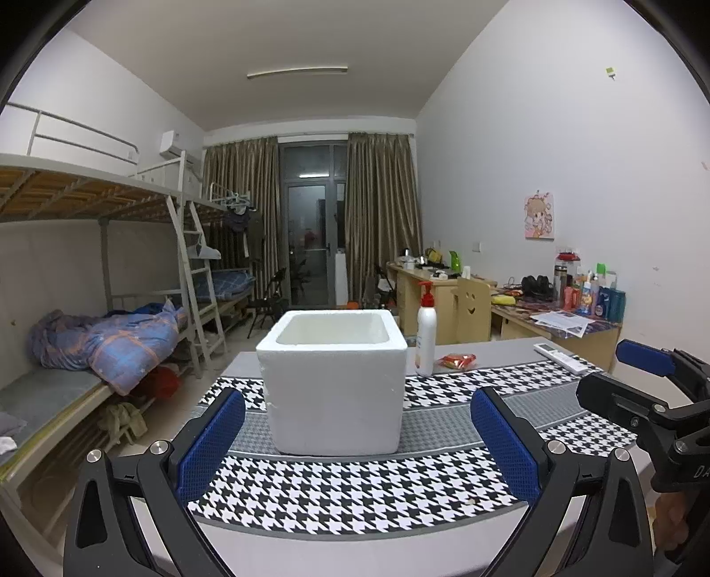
Query: how far apart the white foam box at x=334, y=382 and the houndstooth table cloth at x=355, y=493
Measure in cm. Roughly is fine. Digits only.
Result: 14
Query: Figure out the depth difference between the surface at x=469, y=99 and the closer houndstooth table cloth at x=355, y=493
Measure in cm. Roughly is fine. Digits only.
Result: 165
Query: How long would a straight line from the surface at x=180, y=361 to the small red soft packet at x=457, y=361 be, in cm? Roughly is fine. Digits only.
Result: 234
Query: Estimate how far from the lens the small red soft packet at x=457, y=361 is. Measure in cm. Roughly is fine. Digits only.
Result: 58
